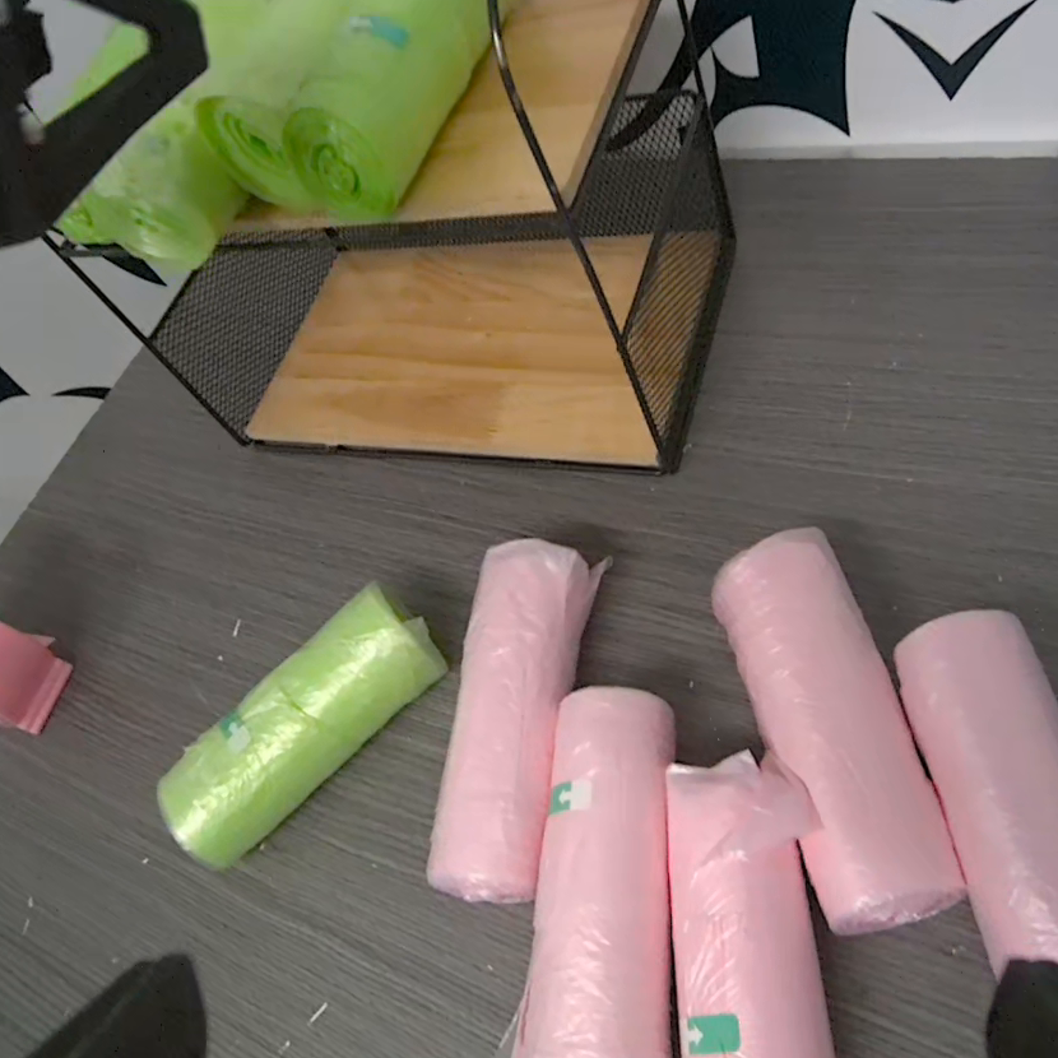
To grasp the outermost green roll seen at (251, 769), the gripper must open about 51 mm.
